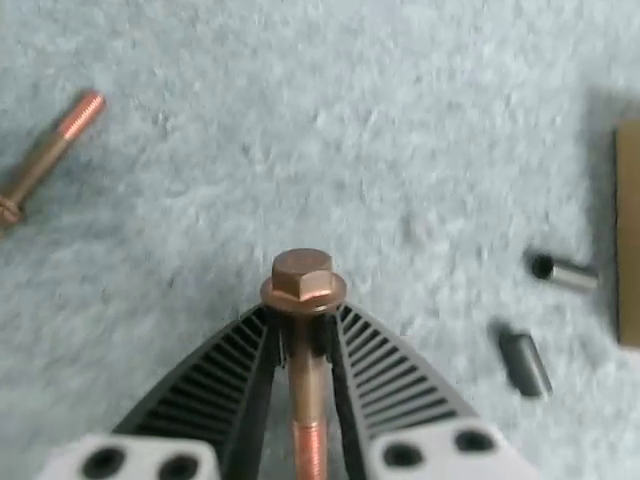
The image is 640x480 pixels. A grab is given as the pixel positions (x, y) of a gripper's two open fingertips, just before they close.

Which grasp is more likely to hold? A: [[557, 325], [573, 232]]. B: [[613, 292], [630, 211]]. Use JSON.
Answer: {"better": "A", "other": "misses"}

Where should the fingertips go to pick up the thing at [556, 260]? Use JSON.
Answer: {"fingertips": [[557, 306], [564, 247]]}

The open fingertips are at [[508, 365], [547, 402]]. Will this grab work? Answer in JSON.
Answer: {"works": false, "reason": "finger_hits_object"}

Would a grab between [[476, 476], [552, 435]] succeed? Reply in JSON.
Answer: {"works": false, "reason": "misses"}

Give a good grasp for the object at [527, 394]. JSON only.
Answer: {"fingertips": [[495, 379], [543, 351]]}

